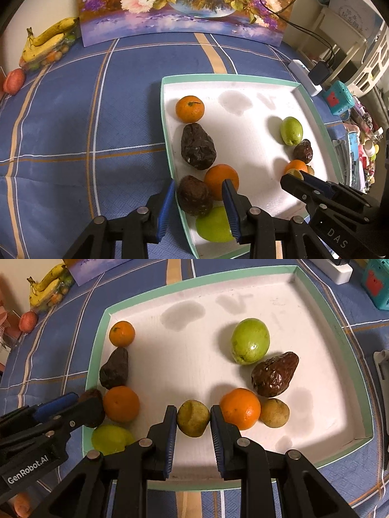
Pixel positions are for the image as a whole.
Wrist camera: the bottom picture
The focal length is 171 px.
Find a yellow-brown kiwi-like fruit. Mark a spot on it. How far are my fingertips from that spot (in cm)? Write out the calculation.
Where the fingertips would meet: pixel (192, 413), depth ≈ 12.9 cm
Yellow-brown kiwi-like fruit: pixel (193, 418), depth ≈ 10.6 cm
Ahead = object depth − fingertip depth = 10.6 − 12.9 = -2.3 cm
Right of the fingertips ≈ 0.0 cm
Down from the fingertips ≈ -0.3 cm
Distance = √(ahead² + right² + down²) = √((-2.3)² + 0.0² + (-0.3)²) = 2.3 cm
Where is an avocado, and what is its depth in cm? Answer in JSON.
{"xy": [275, 374], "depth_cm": 12.6}
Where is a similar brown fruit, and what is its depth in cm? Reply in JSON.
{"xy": [275, 412], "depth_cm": 12.1}
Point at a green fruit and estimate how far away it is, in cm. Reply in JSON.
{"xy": [250, 341], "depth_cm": 14.0}
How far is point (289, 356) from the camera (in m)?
0.137
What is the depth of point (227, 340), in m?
0.183
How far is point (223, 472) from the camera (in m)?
0.065
